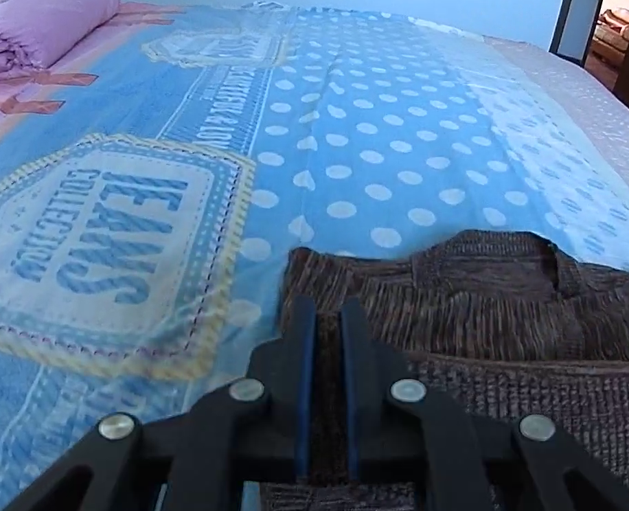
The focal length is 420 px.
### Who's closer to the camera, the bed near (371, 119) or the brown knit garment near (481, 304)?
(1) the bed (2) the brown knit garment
2

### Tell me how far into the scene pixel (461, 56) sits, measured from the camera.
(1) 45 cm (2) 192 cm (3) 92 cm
3

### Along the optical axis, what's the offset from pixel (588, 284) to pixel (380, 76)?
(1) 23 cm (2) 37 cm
2

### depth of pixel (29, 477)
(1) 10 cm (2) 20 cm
2

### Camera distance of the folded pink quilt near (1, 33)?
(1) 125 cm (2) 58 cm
2

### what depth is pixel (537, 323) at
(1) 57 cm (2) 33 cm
2

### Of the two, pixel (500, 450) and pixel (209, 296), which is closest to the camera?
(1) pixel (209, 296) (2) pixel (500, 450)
2

